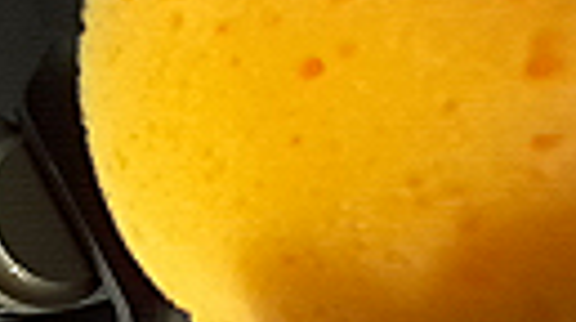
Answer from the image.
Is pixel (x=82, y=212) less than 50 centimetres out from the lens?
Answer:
yes
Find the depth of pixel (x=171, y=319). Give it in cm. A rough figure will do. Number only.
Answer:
27
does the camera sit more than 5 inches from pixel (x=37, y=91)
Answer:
yes
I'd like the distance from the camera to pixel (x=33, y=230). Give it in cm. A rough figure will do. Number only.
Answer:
22
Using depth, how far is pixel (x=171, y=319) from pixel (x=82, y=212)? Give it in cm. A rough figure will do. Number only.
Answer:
10
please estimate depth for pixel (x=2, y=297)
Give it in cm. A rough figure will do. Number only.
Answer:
21
